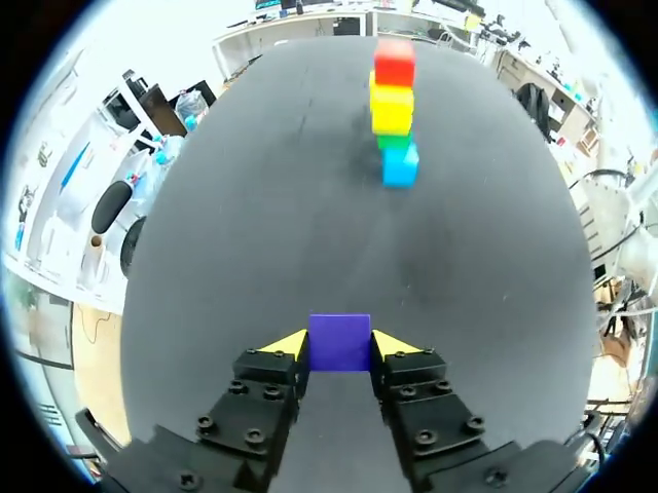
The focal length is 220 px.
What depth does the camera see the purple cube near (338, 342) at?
about 99 millimetres
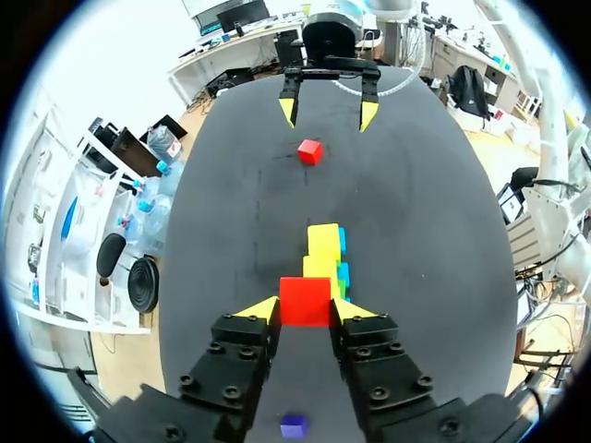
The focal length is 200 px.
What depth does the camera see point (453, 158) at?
about 289 millimetres
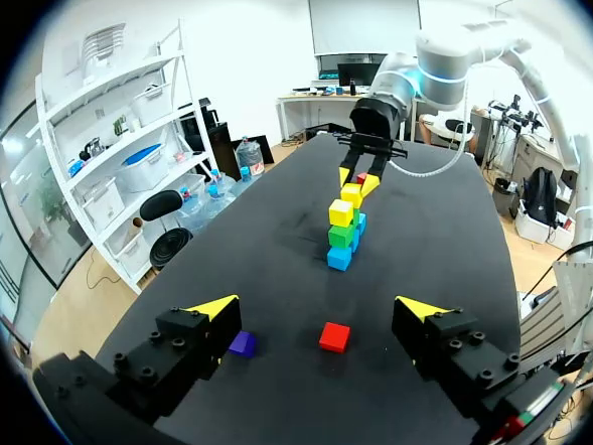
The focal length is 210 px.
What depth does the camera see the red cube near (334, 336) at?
about 227 millimetres
